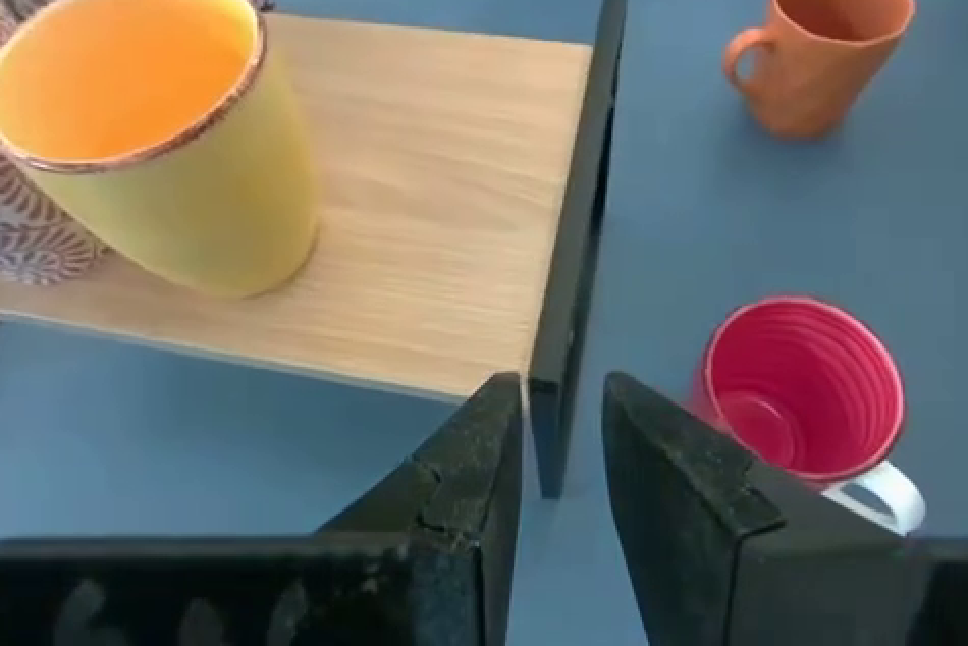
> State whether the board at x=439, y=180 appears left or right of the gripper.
left
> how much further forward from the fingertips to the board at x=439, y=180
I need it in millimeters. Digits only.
202
